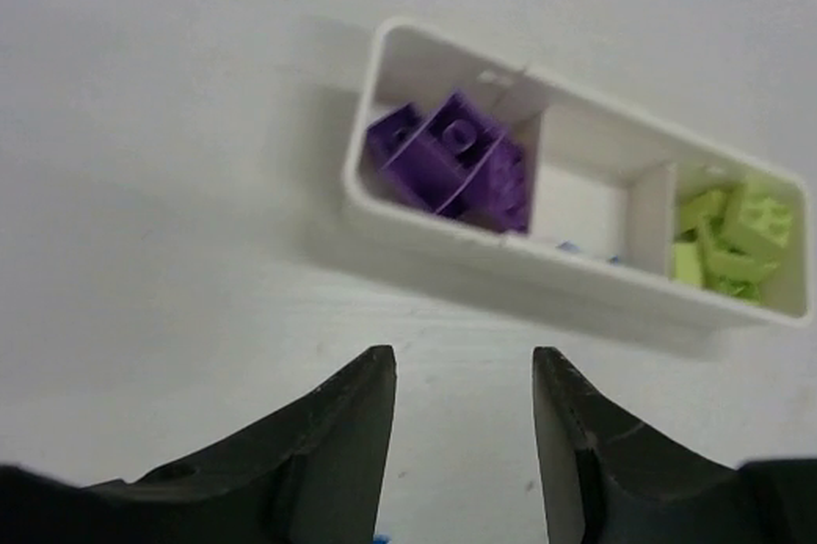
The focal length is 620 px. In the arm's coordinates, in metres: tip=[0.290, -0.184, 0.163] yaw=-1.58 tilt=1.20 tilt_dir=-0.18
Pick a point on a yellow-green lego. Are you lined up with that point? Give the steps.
Yellow-green lego: at (759, 220)
Going straight down, the gripper lands at: (346, 410)
Offset right in the image ≈ 0.213 m
Offset up in the image ≈ 0.108 m
Image right, in the arm's axes = (cos(yaw), sin(yaw)) = (cos(-1.58), sin(-1.58)) = (-0.009, -1.000)
Image up, in the arm's axes = (-sin(yaw), cos(yaw)) = (1.000, -0.009)
Move = offset right × image right + offset up × image up = 0.213 × (-0.009, -1.000) + 0.108 × (1.000, -0.009) = (0.106, -0.214) m
New position = tip + move = (0.290, -0.184) + (0.106, -0.214) = (0.396, -0.398) m
Length of the move = √(0.106² + (-0.214)²) = 0.239 m
Lined up (within 0.02 m)? 0.239 ≥ 0.02, so no
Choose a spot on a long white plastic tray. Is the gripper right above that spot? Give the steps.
Long white plastic tray: at (612, 166)
Going straight down, the gripper lands at: (346, 410)
Offset right in the image ≈ 0.148 m
Offset up in the image ≈ 0.150 m
Image right, in the arm's axes = (cos(yaw), sin(yaw)) = (cos(-1.58), sin(-1.58)) = (-0.009, -1.000)
Image up, in the arm's axes = (-sin(yaw), cos(yaw)) = (1.000, -0.009)
Move = offset right × image right + offset up × image up = 0.148 × (-0.009, -1.000) + 0.150 × (1.000, -0.009) = (0.149, -0.149) m
New position = tip + move = (0.290, -0.184) + (0.149, -0.149) = (0.439, -0.333) m
Length of the move = √(0.149² + (-0.149)²) = 0.211 m
Lined up (within 0.02 m)? 0.211 ≥ 0.02, so no
